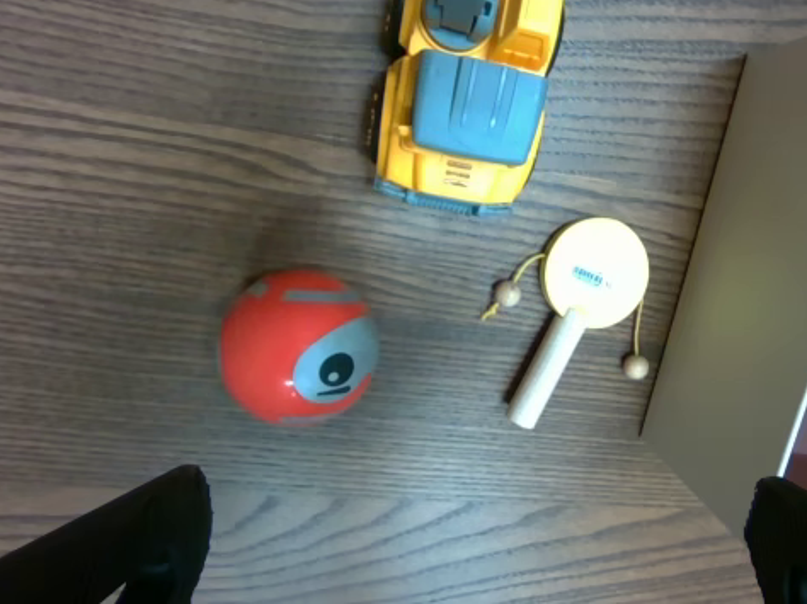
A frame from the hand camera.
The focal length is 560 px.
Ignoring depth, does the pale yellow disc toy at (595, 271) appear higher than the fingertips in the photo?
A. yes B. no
A.
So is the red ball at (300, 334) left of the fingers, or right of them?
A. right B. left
B.
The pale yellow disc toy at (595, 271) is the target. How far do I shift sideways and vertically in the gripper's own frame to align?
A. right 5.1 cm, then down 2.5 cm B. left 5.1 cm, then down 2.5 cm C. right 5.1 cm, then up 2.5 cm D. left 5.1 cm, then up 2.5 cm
A.
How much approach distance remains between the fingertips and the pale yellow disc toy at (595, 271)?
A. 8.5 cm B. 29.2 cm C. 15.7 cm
C.
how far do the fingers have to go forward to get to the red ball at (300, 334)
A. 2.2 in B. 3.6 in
B.
